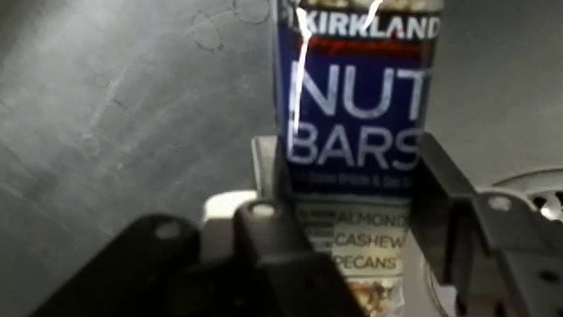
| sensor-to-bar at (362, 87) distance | 0.139 metres |
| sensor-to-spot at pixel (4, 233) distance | 0.301 metres |
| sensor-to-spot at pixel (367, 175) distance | 0.150 metres |
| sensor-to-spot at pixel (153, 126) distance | 0.293 metres |
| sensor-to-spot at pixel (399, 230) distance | 0.156 metres |
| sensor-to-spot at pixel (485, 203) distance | 0.129 metres |
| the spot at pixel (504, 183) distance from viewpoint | 0.292 metres |
